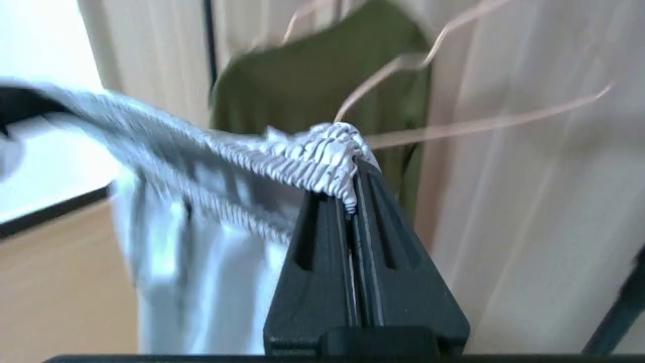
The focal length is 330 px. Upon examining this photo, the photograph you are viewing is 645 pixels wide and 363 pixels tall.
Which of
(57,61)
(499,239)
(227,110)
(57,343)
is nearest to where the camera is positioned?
(227,110)

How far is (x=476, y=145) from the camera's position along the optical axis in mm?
625

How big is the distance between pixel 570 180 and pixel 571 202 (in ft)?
0.13

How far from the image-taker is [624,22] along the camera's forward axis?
44.6 cm

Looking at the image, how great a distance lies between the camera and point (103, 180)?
182.2 cm

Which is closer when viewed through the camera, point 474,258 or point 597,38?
point 597,38

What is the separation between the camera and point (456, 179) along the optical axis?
0.68 m

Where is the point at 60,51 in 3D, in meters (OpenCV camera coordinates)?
(-1.154, -0.585, 1.417)

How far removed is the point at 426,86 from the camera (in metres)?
0.61

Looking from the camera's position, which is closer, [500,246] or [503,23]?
[503,23]

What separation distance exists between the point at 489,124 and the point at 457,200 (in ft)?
0.57

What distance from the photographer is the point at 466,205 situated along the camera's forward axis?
2.244ft

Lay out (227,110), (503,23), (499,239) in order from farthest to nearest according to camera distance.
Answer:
(499,239), (503,23), (227,110)

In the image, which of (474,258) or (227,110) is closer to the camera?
(227,110)

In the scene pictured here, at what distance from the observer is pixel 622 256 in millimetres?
562

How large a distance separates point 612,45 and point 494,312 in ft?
1.88

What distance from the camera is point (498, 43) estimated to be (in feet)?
1.75

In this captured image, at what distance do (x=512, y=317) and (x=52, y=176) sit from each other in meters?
2.03

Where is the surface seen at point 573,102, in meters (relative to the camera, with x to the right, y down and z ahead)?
(0.398, -0.130, 0.513)

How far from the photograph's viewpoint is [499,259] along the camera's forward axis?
694mm

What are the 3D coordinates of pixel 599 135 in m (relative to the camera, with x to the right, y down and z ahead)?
(0.438, -0.077, 0.513)

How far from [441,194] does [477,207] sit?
74mm

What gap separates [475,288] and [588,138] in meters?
0.40
